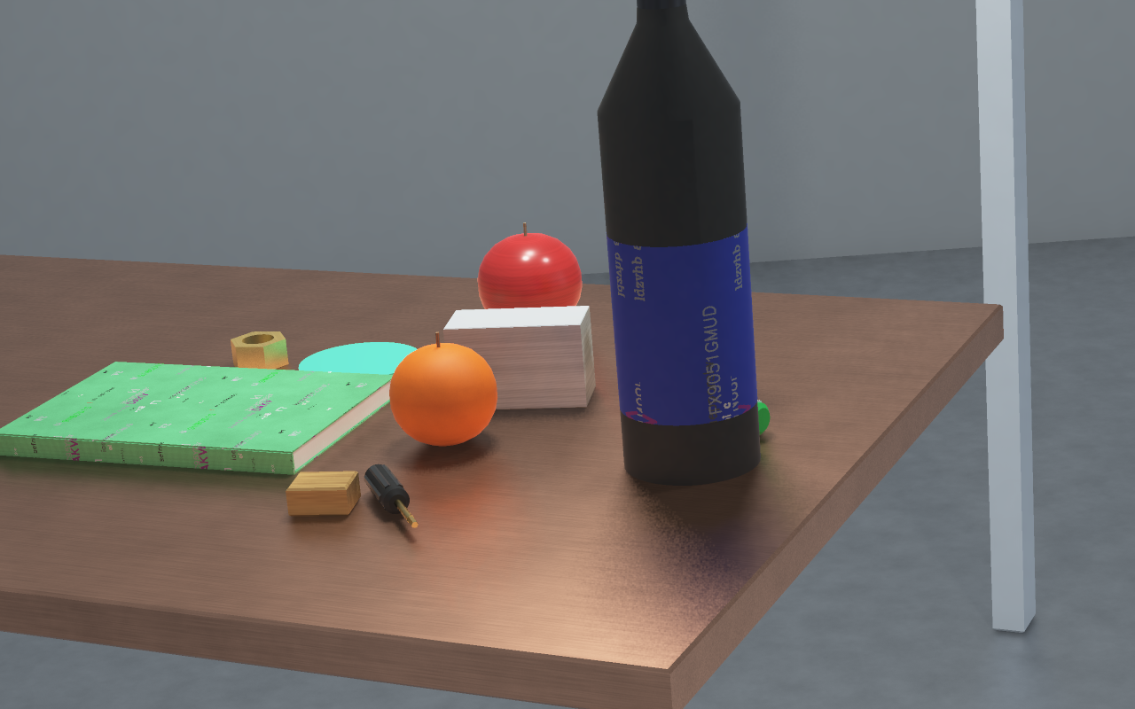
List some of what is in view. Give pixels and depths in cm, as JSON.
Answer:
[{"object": "nut", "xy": [260, 350], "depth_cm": 175.8}, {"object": "screwdriver", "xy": [388, 491], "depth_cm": 145.1}]

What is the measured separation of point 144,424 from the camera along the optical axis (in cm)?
161.6

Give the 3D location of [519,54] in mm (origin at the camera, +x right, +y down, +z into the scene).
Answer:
(-94, -583, 4552)

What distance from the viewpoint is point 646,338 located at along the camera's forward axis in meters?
1.44

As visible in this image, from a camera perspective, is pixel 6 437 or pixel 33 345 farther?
pixel 33 345

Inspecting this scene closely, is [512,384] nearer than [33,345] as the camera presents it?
Yes

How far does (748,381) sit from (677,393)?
0.05 metres

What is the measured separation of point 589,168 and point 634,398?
317.6 cm

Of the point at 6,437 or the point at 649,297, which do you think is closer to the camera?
the point at 649,297

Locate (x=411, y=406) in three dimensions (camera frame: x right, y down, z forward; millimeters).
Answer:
(-102, 34, 1542)

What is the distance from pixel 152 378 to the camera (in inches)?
67.60

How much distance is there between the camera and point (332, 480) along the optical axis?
1.47 m

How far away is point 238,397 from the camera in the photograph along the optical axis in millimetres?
1658

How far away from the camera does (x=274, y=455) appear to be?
154.3 centimetres

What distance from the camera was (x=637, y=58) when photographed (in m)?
1.41

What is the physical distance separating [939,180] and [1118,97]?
1.236 ft

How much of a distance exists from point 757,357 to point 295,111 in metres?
3.01

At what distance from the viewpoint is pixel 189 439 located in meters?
1.58
